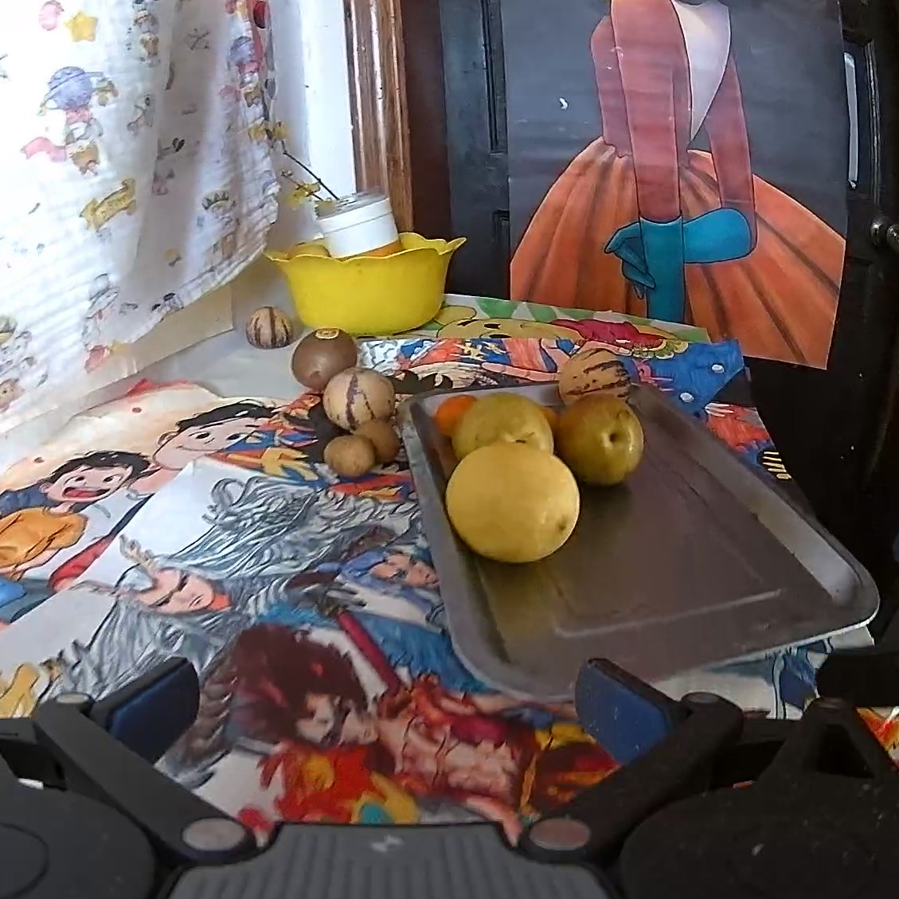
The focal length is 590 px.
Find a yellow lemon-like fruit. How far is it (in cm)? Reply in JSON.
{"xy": [499, 418], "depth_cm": 30.3}
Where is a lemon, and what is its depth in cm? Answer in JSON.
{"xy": [512, 501], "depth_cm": 24.6}
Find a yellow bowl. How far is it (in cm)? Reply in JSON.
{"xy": [362, 292], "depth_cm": 57.3}
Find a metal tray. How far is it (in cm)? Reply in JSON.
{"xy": [689, 565], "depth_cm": 25.8}
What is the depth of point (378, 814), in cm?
15.9
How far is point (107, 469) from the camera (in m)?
0.387
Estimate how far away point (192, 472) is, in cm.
34.2
